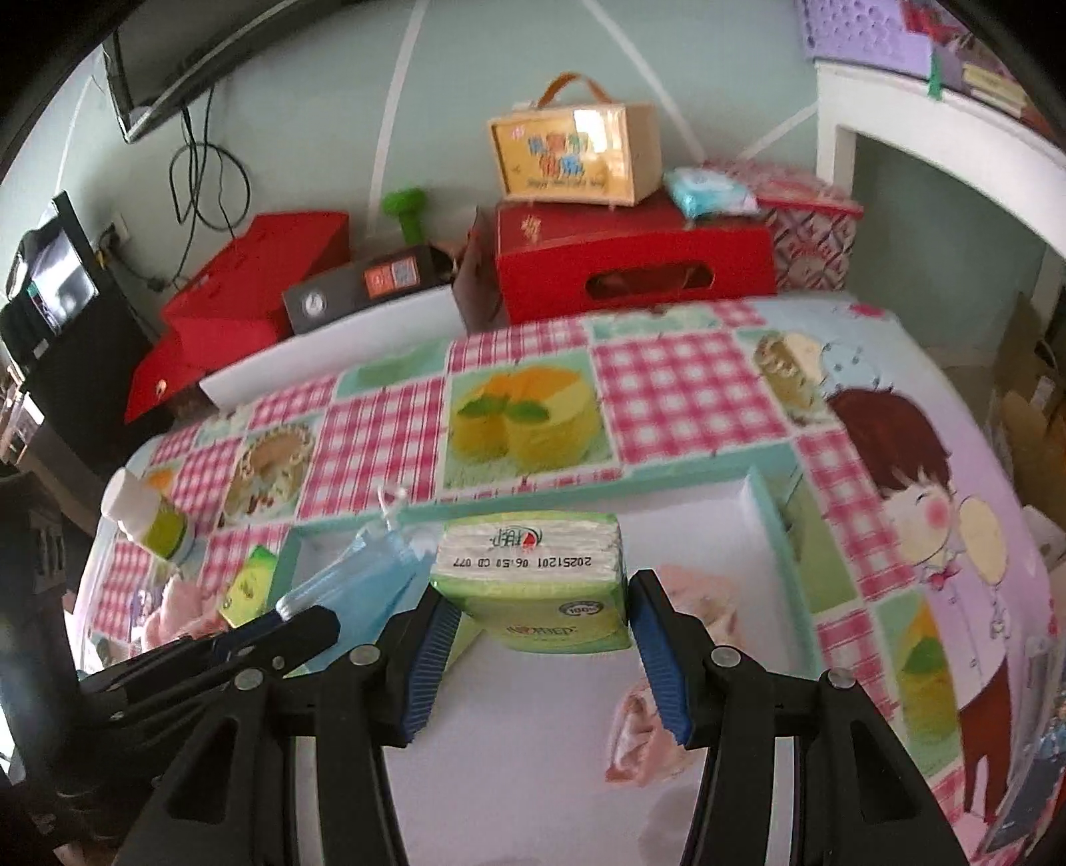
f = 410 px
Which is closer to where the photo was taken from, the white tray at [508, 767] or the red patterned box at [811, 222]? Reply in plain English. Going with the white tray.
